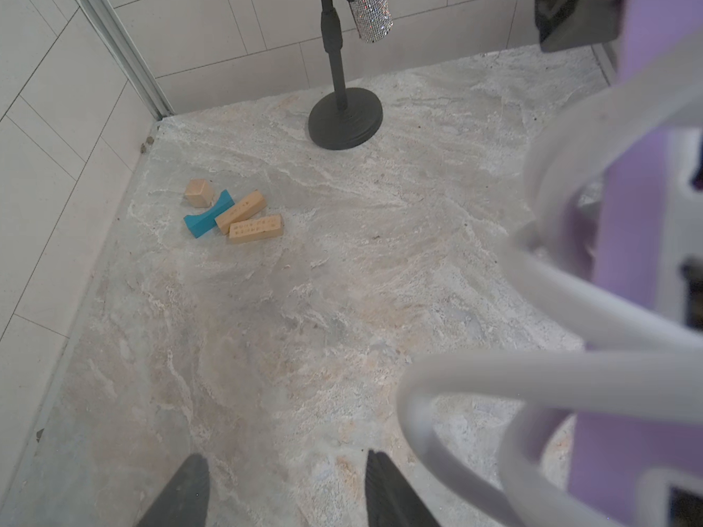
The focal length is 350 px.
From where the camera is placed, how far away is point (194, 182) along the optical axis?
0.505 m

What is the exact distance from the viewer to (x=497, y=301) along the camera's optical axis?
1.305ft

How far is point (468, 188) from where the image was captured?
47.3cm

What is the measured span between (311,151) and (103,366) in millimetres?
407

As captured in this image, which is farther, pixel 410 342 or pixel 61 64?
pixel 61 64

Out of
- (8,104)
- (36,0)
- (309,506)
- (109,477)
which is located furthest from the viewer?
(36,0)

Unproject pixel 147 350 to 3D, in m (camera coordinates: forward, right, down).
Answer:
(0.413, -0.260, 0.104)

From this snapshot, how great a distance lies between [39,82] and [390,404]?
0.596m

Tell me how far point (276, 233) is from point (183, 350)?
0.604 ft

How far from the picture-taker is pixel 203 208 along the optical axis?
0.513m

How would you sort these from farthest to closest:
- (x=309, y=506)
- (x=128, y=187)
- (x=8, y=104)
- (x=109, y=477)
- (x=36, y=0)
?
1. (x=128, y=187)
2. (x=36, y=0)
3. (x=8, y=104)
4. (x=109, y=477)
5. (x=309, y=506)

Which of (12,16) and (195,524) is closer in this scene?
(195,524)

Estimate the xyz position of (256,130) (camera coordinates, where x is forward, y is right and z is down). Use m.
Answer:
(0.586, -0.165, -0.214)

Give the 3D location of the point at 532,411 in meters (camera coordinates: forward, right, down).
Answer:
(0.060, 0.027, 0.021)

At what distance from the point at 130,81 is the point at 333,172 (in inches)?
16.93

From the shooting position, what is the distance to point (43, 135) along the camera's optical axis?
426mm

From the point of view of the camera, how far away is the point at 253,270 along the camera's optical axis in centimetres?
45.2

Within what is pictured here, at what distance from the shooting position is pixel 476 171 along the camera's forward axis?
0.484m

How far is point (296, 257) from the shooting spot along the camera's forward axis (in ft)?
1.488

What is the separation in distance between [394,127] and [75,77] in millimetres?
494

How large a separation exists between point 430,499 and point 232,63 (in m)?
0.683

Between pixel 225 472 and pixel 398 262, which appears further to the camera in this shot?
pixel 398 262

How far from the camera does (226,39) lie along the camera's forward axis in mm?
592
